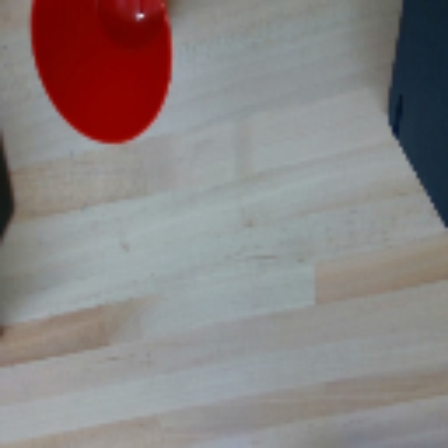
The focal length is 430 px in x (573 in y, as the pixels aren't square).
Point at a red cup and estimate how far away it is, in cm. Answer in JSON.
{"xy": [106, 64], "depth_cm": 28.4}
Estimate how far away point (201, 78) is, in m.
0.329
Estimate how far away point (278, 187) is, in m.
0.363
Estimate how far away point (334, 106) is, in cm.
33.9
